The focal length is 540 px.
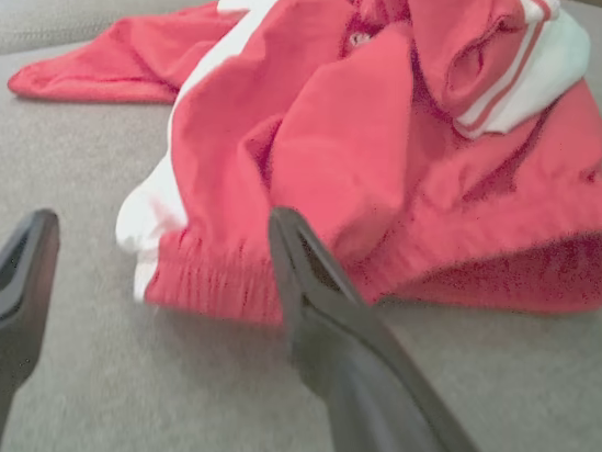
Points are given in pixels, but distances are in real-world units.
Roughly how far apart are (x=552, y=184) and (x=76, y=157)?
19.7cm

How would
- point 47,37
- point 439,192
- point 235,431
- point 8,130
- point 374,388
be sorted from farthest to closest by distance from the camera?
point 47,37 → point 8,130 → point 439,192 → point 235,431 → point 374,388

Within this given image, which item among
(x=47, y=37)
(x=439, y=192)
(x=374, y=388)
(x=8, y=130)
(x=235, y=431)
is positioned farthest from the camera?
(x=47, y=37)

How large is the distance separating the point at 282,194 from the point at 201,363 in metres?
0.065

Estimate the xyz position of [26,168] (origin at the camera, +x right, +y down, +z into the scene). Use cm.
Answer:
(-12.8, -2.7, 23.3)

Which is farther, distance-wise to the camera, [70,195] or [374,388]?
[70,195]

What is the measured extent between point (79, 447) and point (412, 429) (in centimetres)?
11.3

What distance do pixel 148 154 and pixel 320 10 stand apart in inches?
4.32

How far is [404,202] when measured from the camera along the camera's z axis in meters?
0.201

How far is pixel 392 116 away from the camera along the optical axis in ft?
0.688

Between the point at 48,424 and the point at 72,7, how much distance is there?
1.816 ft

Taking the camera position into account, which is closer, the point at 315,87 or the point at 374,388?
the point at 374,388

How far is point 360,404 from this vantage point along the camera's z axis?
0.267 ft

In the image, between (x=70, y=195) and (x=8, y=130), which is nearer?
(x=70, y=195)

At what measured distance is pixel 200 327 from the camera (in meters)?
0.187

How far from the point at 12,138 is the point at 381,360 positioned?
0.790ft

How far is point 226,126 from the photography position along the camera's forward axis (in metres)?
0.210

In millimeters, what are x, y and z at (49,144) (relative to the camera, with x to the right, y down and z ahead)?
(-126, -41, 253)

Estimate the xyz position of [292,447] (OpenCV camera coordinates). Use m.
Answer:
(-0.003, 0.065, 0.168)

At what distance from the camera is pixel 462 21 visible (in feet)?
0.724

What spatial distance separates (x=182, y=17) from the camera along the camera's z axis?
0.345 metres

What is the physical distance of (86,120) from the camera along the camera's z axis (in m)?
0.277

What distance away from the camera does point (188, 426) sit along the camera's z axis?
162 mm
